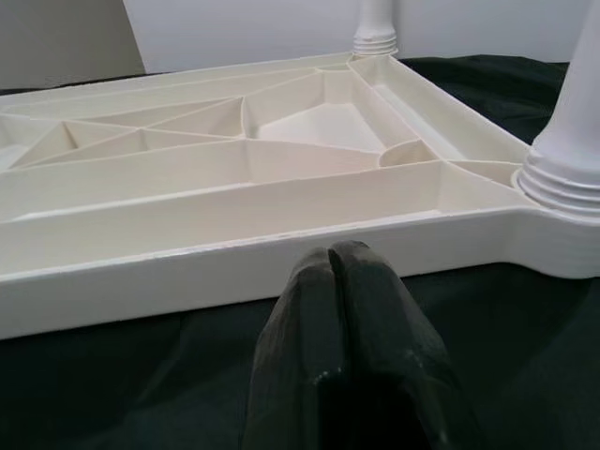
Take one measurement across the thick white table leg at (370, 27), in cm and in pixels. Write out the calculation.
True size ≈ 4.1 cm
Endpoints: (358, 27), (394, 27)
Size in the image = 394 − 358 = 36 px
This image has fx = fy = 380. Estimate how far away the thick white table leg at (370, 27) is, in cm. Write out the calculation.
Depth = focal length × true size / size in the image = 380 × 4.1 / 36 = 43.3 cm
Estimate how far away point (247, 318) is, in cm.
16.1
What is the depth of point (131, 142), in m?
0.276
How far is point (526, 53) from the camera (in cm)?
41.8
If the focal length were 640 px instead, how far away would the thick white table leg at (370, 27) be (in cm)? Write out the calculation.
Depth = focal length × true size / size in the image = 640 × 4.1 / 36 = 72.9 cm
